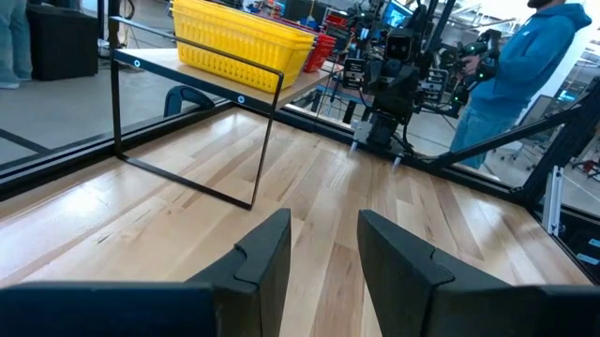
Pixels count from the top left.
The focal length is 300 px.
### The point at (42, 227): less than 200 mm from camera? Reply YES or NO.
NO

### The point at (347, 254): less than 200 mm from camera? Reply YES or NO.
NO

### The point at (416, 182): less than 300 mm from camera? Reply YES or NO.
NO

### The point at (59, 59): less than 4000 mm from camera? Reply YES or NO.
YES

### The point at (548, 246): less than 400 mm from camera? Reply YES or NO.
NO

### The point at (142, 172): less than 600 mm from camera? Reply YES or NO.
YES

